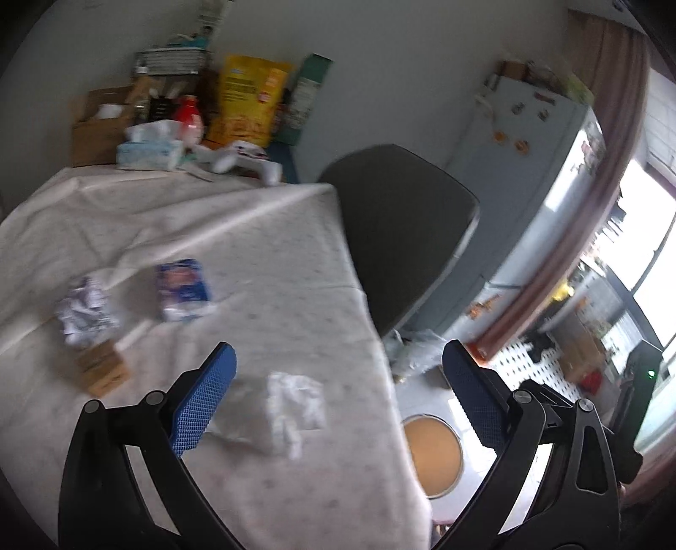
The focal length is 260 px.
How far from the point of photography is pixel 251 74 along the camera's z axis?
54.6 cm

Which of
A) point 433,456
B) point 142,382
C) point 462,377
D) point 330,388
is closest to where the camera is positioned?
point 462,377

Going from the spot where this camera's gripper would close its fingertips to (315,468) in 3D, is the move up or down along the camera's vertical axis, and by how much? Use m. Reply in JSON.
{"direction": "down", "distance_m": 0.128}

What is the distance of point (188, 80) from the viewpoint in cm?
55.9

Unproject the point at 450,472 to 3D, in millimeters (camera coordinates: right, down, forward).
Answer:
(299, 532, 484)

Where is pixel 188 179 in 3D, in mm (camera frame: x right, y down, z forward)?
(-294, -180, 429)

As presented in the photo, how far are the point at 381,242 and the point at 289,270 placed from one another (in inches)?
15.36

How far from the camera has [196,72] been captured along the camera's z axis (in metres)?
0.547

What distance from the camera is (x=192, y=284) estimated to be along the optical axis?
24.1 centimetres

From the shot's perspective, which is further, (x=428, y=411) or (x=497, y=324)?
(x=497, y=324)

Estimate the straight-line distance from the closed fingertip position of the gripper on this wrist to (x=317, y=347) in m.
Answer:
0.147

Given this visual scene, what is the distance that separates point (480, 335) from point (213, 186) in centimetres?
148.5

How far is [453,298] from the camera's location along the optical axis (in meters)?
1.074

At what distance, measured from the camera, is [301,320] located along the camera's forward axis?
0.949 ft

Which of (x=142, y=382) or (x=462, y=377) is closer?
(x=462, y=377)

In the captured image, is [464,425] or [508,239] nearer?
[508,239]

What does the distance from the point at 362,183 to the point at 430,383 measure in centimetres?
102.0

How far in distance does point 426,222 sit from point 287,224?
329 millimetres

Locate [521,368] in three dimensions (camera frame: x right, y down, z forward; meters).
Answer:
(1.369, 0.724, 1.478)

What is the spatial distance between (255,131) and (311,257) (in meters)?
0.521

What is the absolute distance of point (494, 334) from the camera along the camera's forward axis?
1263mm

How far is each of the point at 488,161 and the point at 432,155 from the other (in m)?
0.273

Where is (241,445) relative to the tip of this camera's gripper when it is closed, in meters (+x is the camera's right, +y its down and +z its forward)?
(-0.077, 0.105, 0.034)

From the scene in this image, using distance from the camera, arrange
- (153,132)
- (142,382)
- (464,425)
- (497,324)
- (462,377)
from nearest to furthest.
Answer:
(462,377) < (142,382) < (153,132) < (464,425) < (497,324)

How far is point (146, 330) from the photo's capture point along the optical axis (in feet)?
0.657

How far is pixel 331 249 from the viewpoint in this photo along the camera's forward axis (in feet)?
1.384

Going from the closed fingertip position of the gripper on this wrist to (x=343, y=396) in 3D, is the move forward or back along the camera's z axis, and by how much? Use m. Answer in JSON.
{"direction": "forward", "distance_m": 0.103}
